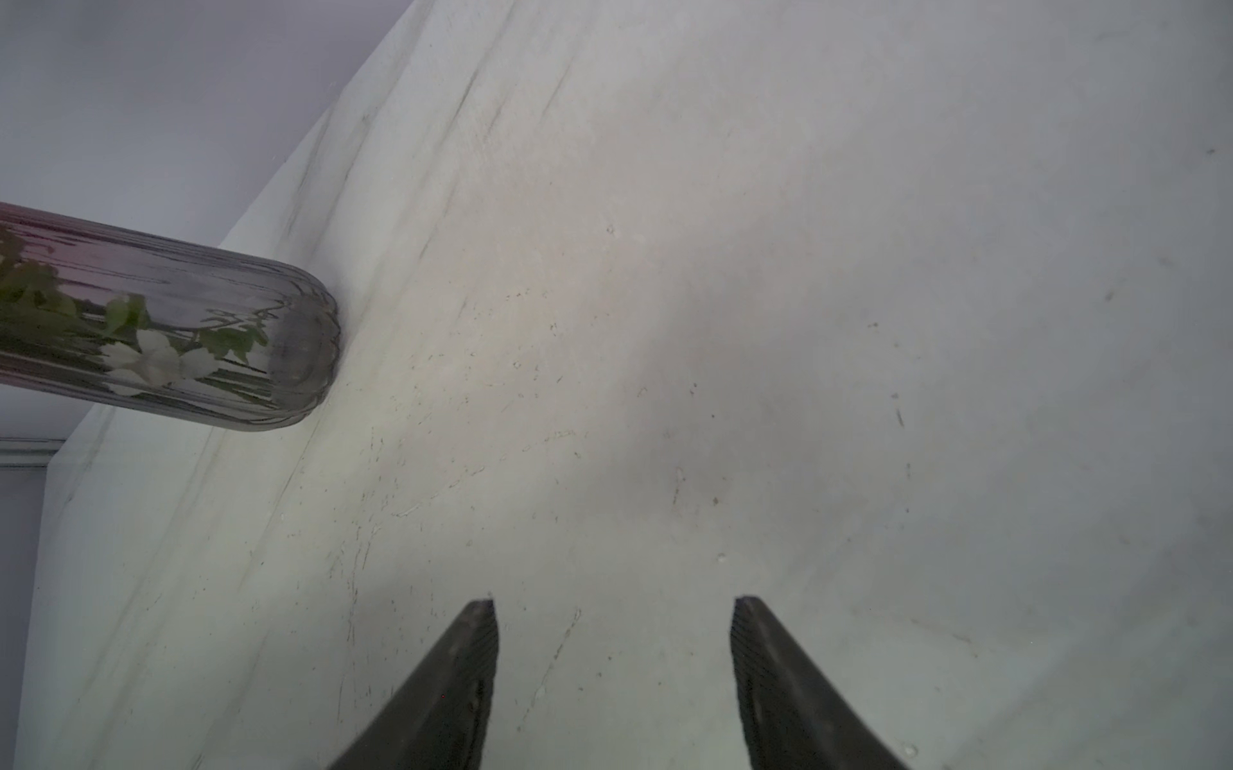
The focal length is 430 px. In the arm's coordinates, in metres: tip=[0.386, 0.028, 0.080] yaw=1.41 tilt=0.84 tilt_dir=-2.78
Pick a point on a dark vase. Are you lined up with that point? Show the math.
Dark vase: at (169, 327)
Going straight down, the gripper lands at: (704, 574)
Gap right in the image ≈ -0.236 m
Gap up in the image ≈ 0.098 m
Image right, in the arm's axes = (cos(yaw), sin(yaw)) = (cos(1.41), sin(1.41)) = (0.160, 0.987)
Image up, in the arm's axes = (-sin(yaw), cos(yaw)) = (-0.987, 0.160)
Move = gap right * image right + gap up * image up = -0.236 * (0.160, 0.987) + 0.098 * (-0.987, 0.160) = (-0.134, -0.217) m
Target = tip + move = (0.386, 0.028) + (-0.134, -0.217) = (0.252, -0.189) m
Length of the move = sqrt((-0.134)^2 + (-0.217)^2) = 0.255 m
Lined up (within 0.02 m)? 0.255 >= 0.02, so no
